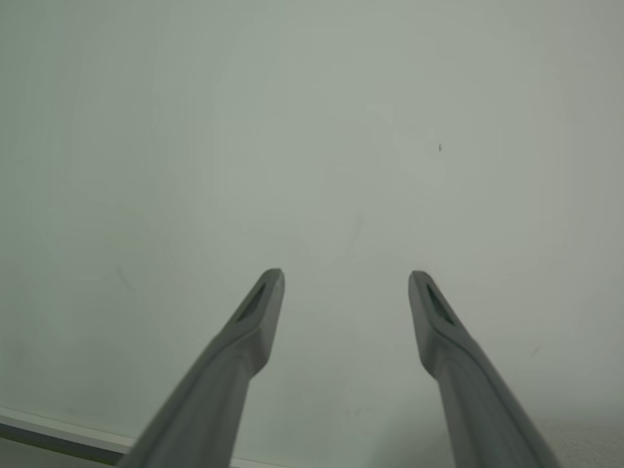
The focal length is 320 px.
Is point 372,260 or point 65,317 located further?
point 65,317

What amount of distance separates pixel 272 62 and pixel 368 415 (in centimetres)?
49.2

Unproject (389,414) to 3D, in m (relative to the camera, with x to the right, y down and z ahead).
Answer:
(0.115, 0.274, 0.447)

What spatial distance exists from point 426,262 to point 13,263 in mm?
596

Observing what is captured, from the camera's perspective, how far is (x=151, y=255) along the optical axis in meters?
0.455

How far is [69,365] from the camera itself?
527 millimetres

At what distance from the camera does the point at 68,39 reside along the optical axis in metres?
0.412

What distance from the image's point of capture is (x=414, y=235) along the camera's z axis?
0.384m

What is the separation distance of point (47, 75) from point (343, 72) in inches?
14.44

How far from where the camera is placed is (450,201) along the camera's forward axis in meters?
0.367

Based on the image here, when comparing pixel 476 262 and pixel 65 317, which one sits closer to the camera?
pixel 476 262

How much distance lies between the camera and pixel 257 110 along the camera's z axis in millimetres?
387

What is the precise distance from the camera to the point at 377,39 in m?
0.346

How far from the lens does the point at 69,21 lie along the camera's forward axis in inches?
16.02

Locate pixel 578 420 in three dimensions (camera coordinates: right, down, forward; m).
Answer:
(0.392, 0.275, 0.393)

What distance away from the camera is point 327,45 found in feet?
1.174

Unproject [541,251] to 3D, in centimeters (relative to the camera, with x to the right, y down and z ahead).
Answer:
(28.2, 2.1, 35.7)

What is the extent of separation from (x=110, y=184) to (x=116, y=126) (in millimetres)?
74

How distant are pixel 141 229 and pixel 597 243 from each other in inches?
22.97

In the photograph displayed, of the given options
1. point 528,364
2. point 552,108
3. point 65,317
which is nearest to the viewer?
point 552,108

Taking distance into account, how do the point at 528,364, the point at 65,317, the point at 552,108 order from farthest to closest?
the point at 65,317, the point at 528,364, the point at 552,108

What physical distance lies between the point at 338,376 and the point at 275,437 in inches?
6.41

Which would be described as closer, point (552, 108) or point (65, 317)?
point (552, 108)
